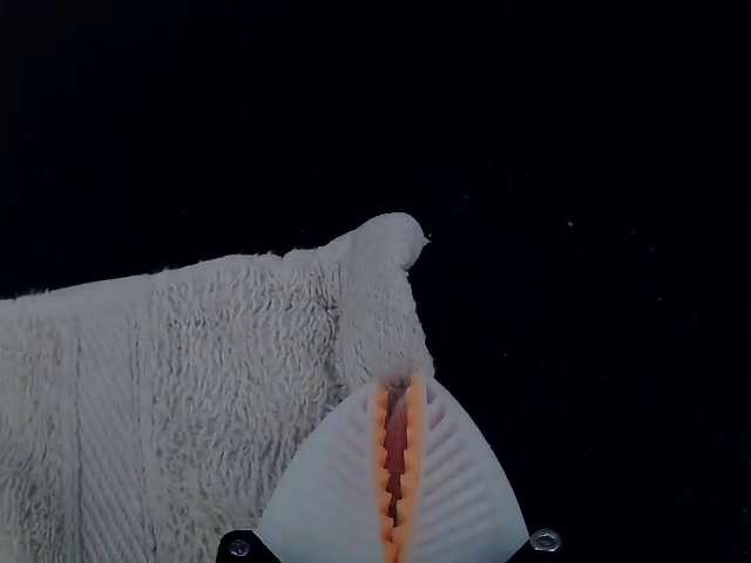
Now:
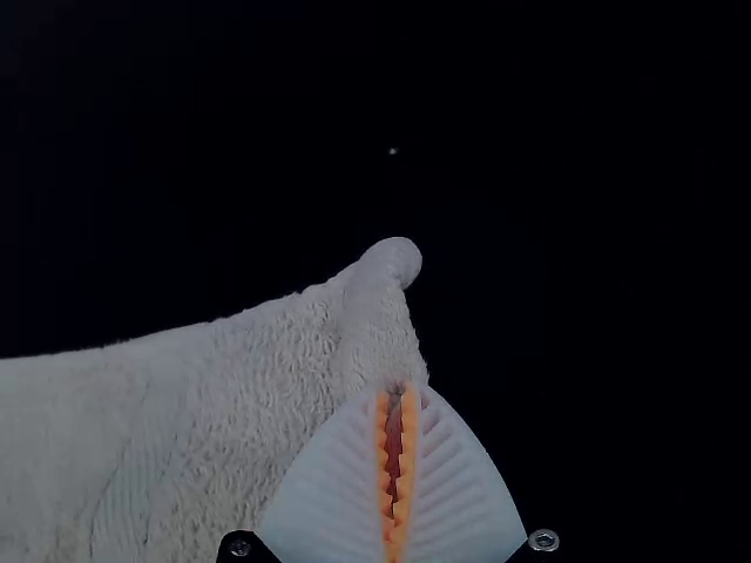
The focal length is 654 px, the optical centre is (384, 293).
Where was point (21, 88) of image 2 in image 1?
out of view
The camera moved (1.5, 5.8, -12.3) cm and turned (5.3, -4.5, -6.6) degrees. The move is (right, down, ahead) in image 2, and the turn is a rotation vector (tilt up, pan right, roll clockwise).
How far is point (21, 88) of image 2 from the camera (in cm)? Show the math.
Match in image 1: out of view, so can't triangulate
Estimated depth ≈ 33.5 cm
